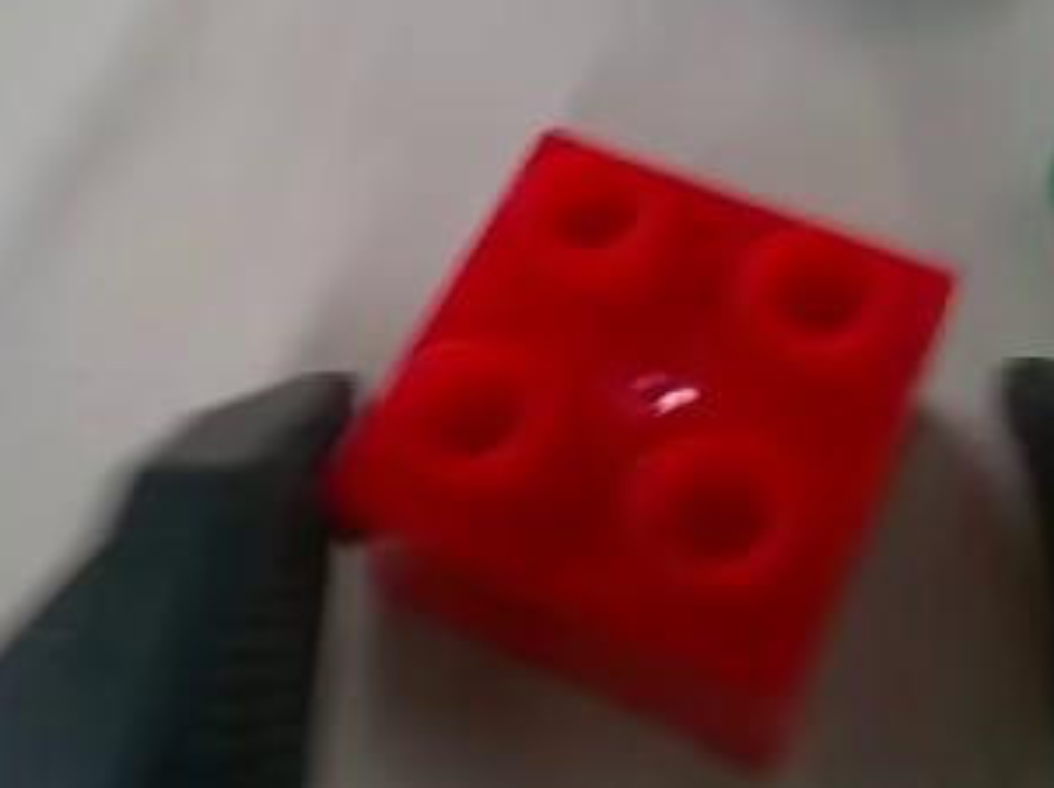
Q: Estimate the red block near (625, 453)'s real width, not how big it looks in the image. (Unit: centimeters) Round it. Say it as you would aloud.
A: three centimetres
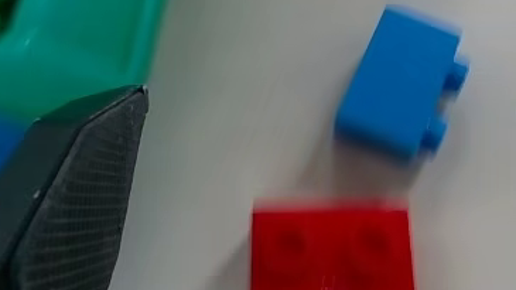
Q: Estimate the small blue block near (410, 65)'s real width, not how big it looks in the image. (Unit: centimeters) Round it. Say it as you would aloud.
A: two centimetres
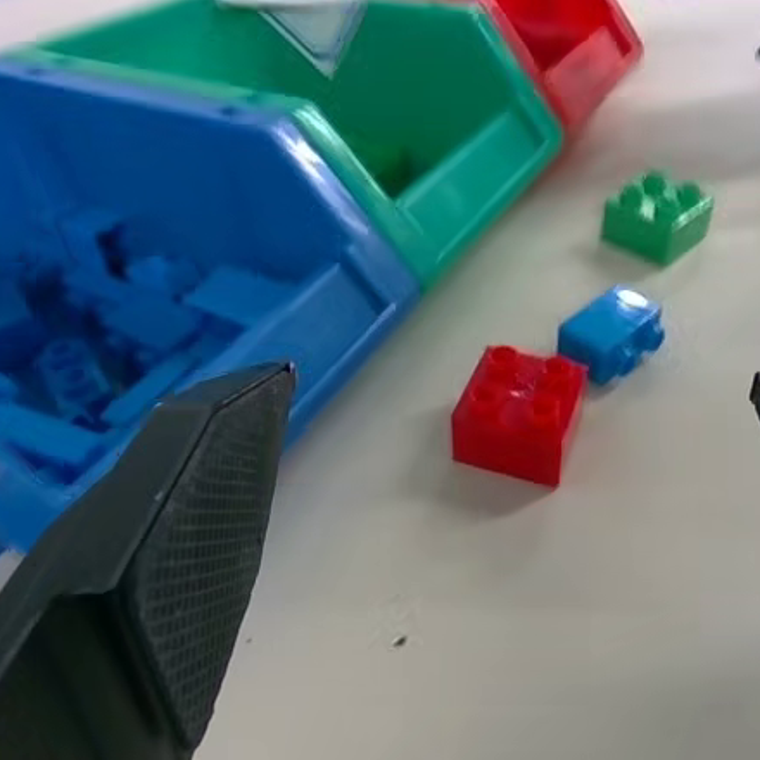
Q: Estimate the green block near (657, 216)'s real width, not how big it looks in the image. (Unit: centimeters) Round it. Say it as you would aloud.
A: four centimetres
